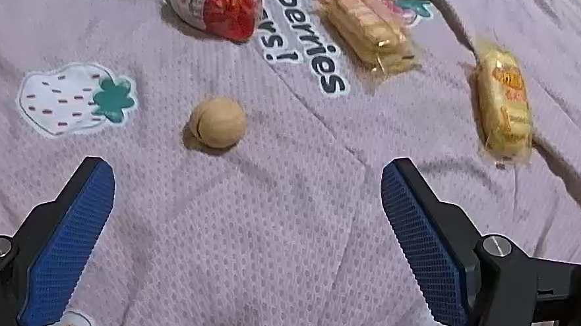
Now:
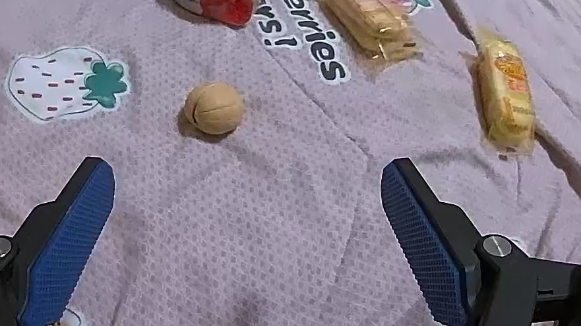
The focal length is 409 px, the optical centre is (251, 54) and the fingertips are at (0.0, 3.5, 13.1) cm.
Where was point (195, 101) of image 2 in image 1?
[199, 116]
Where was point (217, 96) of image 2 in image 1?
[221, 111]
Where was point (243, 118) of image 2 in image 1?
[246, 132]
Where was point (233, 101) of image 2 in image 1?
[236, 116]
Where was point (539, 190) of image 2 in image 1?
[536, 197]
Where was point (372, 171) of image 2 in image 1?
[369, 181]
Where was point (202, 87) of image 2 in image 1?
[206, 102]
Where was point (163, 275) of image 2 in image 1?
[169, 282]
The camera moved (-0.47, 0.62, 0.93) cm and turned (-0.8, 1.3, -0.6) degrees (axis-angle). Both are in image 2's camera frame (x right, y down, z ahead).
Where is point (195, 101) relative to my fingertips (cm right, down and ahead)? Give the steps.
Match in image 1: (199, 116)
Lens distortion: small
Corrected for the turn = (199, 116) rotated by (0.8, -1.3, 0.6) degrees = (189, 110)
Parallax in y = 110 − 101 = 9 px, too small to triangulate
Depth by eye ≈ 22.6 cm
Right of the camera = (x − centre x) × depth ÷ focal length = (195 − 251) × 22.6 ÷ 409 = -3.1 cm
Down from the camera = (y − centre y) × depth ÷ focal length = (101 − 54) × 22.6 ÷ 409 = 2.6 cm
Offset = (right, down, depth) − fingertips = (-3.1, 2.6, 22.6) − (0.0, 3.5, 13.1) = (-3.1, -0.9, 9.5) cm
Would closing now pinch that exact spot? no
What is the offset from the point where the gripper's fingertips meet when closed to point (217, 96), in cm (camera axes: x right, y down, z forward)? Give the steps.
Match in image 1: (221, 111)
Lens distortion: small
Corrected for the turn = (221, 111) rotated by (0.8, -1.3, 0.6) degrees = (211, 105)
Parallax in y = 105 − 96 = 9 px, too small to triangulate
Depth by eye ≈ 22.7 cm
Right of the camera = (x − centre x) × depth ÷ focal length = (217 − 251) × 22.7 ÷ 409 = -1.9 cm
Down from the camera = (y − centre y) × depth ÷ focal length = (96 − 54) × 22.7 ÷ 409 = 2.3 cm
Offset = (right, down, depth) − fingertips = (-1.9, 2.3, 22.7) − (0.0, 3.5, 13.1) = (-1.9, -1.2, 9.6) cm
Would closing now pinch that exact spot? no
